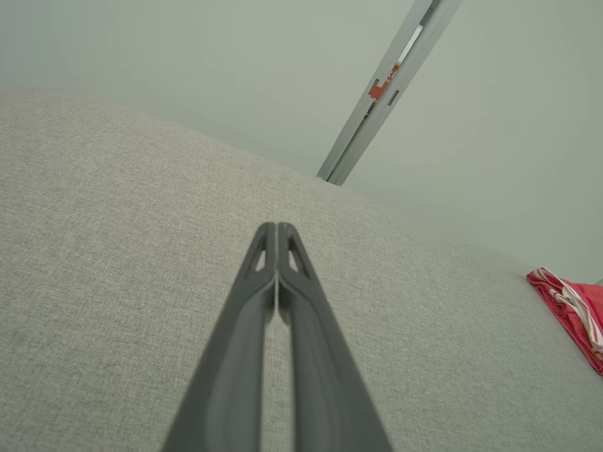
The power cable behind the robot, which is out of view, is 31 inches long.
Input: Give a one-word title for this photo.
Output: Gripper
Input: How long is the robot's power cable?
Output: 31 inches
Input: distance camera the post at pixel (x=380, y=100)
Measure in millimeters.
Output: 707
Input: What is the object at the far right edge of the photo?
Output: A red and white cloth
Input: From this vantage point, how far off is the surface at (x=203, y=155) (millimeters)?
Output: 364
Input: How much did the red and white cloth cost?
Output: The photo doesn't show what the cloth cost, so I can't tell.
